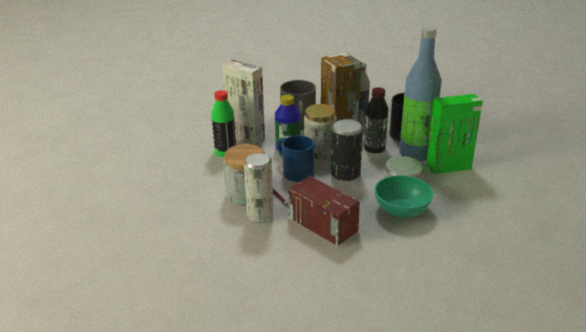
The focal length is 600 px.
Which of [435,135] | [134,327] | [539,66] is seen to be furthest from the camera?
[539,66]

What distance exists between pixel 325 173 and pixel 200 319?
1.601 ft

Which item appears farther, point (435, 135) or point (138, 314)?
point (435, 135)

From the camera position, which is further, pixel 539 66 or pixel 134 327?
pixel 539 66

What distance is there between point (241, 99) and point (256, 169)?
335 millimetres

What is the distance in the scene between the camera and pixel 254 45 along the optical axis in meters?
2.03

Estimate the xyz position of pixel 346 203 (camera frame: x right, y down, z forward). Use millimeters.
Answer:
(99, 69, 1121)

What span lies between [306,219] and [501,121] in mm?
661

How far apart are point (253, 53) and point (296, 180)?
30.54 inches

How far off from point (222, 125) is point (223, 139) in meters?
0.04

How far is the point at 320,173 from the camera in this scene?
4.402ft

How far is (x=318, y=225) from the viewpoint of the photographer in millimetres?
1142

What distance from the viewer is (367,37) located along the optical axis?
2.07 metres

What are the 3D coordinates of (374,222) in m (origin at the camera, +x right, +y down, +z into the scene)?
(0.160, 0.111, 1.189)

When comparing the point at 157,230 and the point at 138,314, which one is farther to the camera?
the point at 157,230

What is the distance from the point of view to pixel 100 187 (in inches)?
51.34

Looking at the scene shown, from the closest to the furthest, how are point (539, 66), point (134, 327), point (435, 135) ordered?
point (134, 327) < point (435, 135) < point (539, 66)

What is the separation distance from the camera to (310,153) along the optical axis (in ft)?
4.23

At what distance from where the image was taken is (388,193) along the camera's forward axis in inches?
49.09

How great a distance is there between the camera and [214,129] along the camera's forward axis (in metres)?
1.38

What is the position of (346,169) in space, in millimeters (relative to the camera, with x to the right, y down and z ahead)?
(114, 7, 1292)

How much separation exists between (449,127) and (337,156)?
9.58 inches

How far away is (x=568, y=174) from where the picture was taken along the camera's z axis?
1.33m
